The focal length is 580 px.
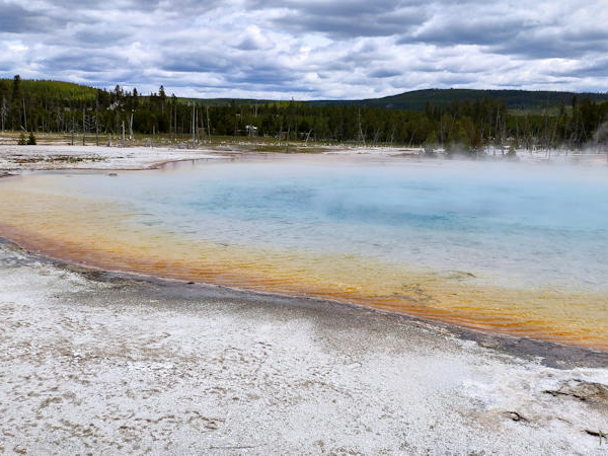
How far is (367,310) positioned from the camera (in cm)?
701

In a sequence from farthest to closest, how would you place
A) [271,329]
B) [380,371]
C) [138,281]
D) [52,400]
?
[138,281]
[271,329]
[380,371]
[52,400]

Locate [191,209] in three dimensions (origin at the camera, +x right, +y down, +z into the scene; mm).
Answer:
(-3324, -552, 17133)

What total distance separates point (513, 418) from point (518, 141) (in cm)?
8086

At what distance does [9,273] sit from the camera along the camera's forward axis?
26.0ft

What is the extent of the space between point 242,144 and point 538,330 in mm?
65878

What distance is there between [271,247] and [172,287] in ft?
13.4

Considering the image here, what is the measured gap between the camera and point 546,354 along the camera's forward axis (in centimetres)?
577

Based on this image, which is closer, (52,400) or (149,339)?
(52,400)

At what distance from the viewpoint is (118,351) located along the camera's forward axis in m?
5.19

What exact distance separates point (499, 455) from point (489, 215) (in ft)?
49.5

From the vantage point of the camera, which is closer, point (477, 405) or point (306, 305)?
point (477, 405)

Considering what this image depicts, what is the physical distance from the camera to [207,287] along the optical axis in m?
7.88

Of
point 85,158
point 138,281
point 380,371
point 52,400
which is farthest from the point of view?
point 85,158

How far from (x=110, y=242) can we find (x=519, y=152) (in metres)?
61.8

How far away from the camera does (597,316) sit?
299 inches

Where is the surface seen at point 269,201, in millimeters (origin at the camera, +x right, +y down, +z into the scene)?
(-1192, -917, 19850)

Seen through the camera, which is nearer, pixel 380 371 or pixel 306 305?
pixel 380 371

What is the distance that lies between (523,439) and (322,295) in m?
4.28

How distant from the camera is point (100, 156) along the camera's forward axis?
36676 mm

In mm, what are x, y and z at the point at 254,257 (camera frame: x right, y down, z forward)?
(-890, 543, 10539)

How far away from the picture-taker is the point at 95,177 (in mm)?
24831

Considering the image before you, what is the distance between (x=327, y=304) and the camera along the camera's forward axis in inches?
282
